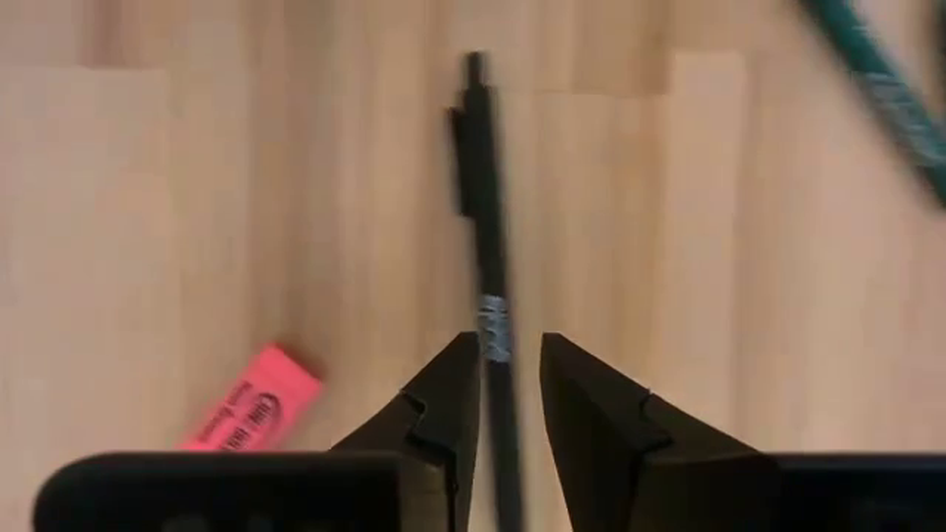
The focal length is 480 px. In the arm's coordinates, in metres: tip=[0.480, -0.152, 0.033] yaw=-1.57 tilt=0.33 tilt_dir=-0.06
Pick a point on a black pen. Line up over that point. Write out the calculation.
Black pen: at (485, 259)
Spot straight below the gripper: (505, 335)
Error right in the image ≈ -0.006 m
Error up in the image ≈ 0.021 m
Image right, in the arm's axes = (cos(yaw), sin(yaw)) = (cos(-1.57), sin(-1.57)) = (0.001, -1.000)
Image up, in the arm's axes = (-sin(yaw), cos(yaw)) = (1.000, 0.001)
Move = error right × image right + error up × image up = -0.006 × (0.001, -1.000) + 0.021 × (1.000, 0.001) = (0.021, 0.006) m
New position = tip + move = (0.480, -0.152) + (0.021, 0.006) = (0.501, -0.146) m
Distance to move = √(0.021² + 0.006²) = 0.022 m
Lined up already (within 0.02 m)? 0.022 ≥ 0.02, so no
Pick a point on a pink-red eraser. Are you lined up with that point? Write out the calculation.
Pink-red eraser: at (253, 418)
Spot straight below the gripper: (505, 335)
Error right in the image ≈ -0.071 m
Error up in the image ≈ -0.024 m
Image right, in the arm's axes = (cos(yaw), sin(yaw)) = (cos(-1.57), sin(-1.57)) = (0.001, -1.000)
Image up, in the arm's axes = (-sin(yaw), cos(yaw)) = (1.000, 0.001)
Move = error right × image right + error up × image up = -0.071 × (0.001, -1.000) + (-0.024) × (1.000, 0.001) = (-0.024, 0.071) m
New position = tip + move = (0.480, -0.152) + (-0.024, 0.071) = (0.456, -0.081) m
Distance to move = √((-0.024)² + 0.071²) = 0.075 m
Lined up (within 0.02 m)? 0.075 ≥ 0.02, so no
